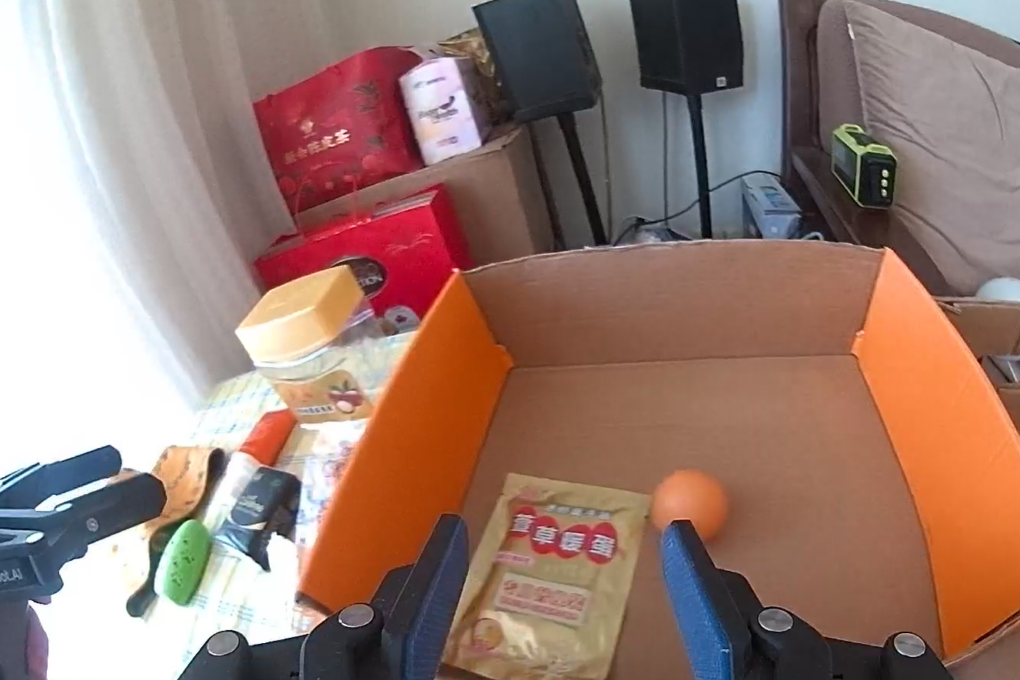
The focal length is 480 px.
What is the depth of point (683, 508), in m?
0.22
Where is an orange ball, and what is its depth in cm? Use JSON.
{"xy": [689, 495], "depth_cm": 22.1}
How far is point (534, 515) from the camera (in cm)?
26.8
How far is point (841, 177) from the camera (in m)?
0.56
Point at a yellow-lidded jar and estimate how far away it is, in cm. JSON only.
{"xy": [313, 332], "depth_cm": 27.5}
